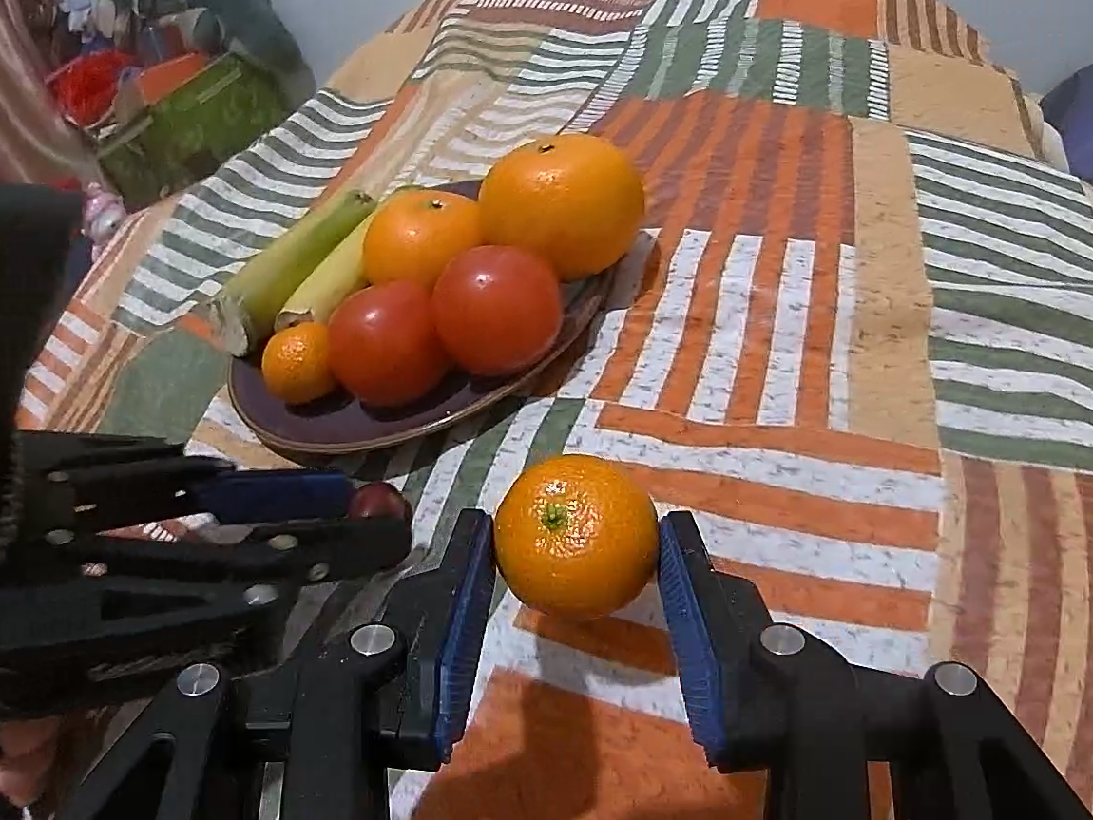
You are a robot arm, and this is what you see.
Q1. To push the plate located at (336, 424) off the farther of the photo's left and right edges, which side of it do I poke, right or left?
A1. left

Q2. Turning the photo upside down by spinning it 180 degrees, on which side would the plate located at (336, 424) appear, left or right?
A2. right

